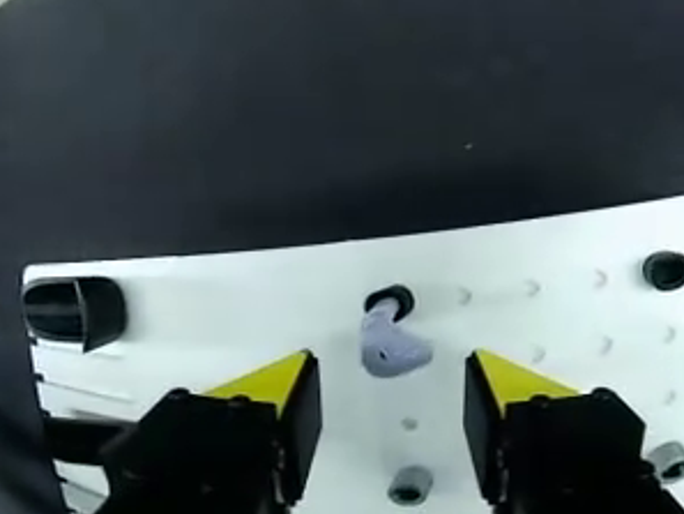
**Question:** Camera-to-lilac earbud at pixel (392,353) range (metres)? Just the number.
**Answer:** 0.115

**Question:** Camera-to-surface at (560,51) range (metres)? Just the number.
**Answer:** 0.132

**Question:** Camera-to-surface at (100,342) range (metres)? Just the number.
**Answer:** 0.166

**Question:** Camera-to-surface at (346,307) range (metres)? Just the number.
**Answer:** 0.153

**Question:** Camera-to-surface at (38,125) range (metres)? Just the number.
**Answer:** 0.228

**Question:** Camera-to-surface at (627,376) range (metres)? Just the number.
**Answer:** 0.122

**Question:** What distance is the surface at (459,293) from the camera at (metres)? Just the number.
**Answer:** 0.140

